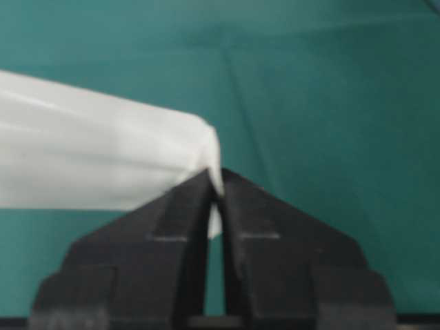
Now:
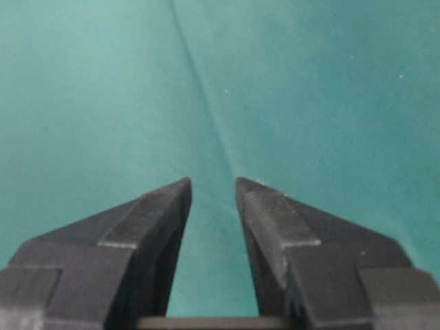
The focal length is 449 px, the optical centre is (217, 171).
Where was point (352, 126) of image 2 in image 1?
[376, 184]
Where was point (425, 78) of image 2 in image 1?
out of view
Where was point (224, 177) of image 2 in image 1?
hidden
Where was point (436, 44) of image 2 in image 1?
out of view
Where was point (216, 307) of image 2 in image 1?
out of view
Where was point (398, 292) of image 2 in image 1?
on the gripper
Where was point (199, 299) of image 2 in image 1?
out of view
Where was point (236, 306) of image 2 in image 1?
out of view
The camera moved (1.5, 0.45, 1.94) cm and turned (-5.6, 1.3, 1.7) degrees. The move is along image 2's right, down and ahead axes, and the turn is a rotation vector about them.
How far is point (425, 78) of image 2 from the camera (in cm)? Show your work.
In image 1: out of view, so can't triangulate
Depth by eye ≈ 30.4 cm
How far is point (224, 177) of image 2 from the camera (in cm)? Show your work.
In image 1: hidden, so can't triangulate
Depth by eye ≈ 26.3 cm
